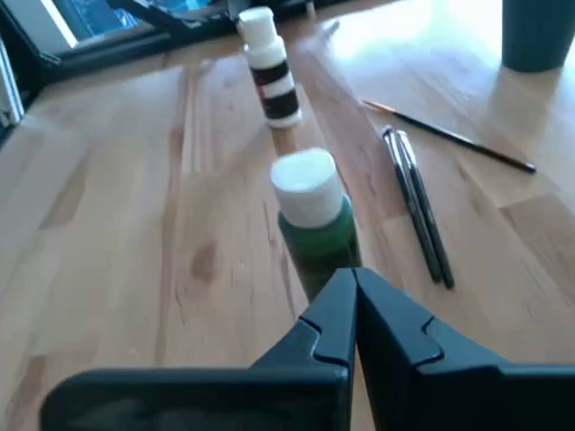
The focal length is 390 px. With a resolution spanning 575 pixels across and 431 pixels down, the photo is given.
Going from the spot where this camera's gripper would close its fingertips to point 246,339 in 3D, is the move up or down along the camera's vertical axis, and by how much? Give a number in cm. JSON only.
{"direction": "down", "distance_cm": 5.2}

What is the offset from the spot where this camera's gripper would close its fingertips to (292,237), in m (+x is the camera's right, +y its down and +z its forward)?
(-0.018, -0.009, 0.060)

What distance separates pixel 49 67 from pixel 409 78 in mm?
524

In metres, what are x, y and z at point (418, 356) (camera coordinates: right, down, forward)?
(0.020, 0.022, 0.058)

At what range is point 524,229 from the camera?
223 millimetres

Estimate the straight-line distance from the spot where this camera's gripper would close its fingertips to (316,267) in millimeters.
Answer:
68

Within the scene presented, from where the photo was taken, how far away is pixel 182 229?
303 mm

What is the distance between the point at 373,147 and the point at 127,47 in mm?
461

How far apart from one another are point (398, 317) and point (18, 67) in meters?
0.69

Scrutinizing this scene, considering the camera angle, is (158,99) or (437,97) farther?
(158,99)

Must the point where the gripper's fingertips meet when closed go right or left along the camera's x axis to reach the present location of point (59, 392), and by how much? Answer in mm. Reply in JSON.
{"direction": "left", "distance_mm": 41}

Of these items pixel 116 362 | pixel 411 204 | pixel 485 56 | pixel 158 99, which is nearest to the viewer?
pixel 116 362

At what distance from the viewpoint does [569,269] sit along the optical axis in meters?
0.20

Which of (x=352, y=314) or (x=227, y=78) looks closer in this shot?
(x=352, y=314)

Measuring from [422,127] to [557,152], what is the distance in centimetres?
10.2

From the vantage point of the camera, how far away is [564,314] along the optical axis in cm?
18.3

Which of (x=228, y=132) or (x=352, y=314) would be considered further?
(x=228, y=132)

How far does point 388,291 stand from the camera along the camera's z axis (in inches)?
3.34

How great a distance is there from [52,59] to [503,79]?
0.62 m

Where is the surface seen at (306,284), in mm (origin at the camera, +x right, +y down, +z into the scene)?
(10, 35, 197)

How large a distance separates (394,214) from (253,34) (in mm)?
183

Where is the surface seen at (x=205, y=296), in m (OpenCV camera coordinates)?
(-0.051, 0.051, 0.251)

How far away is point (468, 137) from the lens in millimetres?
295

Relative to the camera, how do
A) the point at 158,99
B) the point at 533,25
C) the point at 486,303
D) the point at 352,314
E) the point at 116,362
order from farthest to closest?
the point at 158,99 > the point at 533,25 > the point at 116,362 > the point at 486,303 > the point at 352,314

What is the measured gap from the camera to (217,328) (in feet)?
0.76

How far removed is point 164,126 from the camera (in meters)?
0.43

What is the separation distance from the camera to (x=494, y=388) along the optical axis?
35 mm
